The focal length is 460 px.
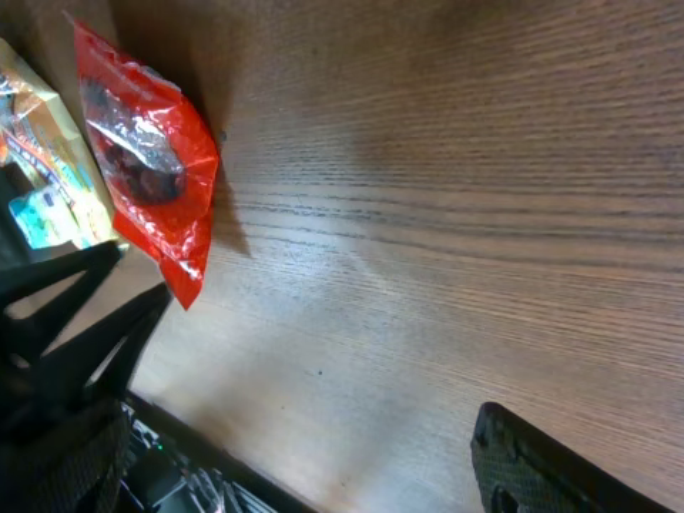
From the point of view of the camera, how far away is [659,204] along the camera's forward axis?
145 mm

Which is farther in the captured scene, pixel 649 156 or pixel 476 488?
pixel 476 488

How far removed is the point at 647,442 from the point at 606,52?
0.478ft

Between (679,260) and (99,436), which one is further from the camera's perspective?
(679,260)

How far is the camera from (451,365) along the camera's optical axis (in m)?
0.234

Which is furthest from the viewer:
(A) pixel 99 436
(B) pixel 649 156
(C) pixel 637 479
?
(C) pixel 637 479

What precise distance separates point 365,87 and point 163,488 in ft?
2.011

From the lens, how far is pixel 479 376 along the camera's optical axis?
225mm

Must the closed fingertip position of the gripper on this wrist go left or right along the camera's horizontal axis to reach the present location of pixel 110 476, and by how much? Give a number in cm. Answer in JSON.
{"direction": "left", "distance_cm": 3.5}

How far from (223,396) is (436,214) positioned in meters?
0.351

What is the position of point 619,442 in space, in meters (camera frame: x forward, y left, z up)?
(0.196, -0.111, -0.075)

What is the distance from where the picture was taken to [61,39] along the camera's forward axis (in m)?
0.312

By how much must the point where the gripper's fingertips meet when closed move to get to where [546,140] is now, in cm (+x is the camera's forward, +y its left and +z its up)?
(6.0, -7.5, 7.2)

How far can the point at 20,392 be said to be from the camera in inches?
6.54

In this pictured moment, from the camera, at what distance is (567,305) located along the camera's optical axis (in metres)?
0.179

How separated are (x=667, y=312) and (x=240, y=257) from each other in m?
0.229

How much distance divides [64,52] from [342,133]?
0.253 metres

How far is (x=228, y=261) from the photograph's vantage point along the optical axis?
0.319 meters

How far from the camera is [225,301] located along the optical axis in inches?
13.88

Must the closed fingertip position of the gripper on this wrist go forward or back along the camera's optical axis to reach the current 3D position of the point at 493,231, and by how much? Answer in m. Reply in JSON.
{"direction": "forward", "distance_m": 0.088}

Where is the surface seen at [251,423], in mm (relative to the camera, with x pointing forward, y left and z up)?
(447, 89, -164)

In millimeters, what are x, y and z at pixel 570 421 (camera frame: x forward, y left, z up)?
(206, -97, -70)

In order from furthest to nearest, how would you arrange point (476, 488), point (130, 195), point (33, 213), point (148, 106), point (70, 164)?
point (33, 213) > point (70, 164) > point (130, 195) > point (476, 488) > point (148, 106)

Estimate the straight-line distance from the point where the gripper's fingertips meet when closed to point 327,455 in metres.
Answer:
0.308

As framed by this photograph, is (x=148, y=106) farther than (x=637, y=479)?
Yes

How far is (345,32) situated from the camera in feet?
0.582

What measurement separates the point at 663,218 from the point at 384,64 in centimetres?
10.4
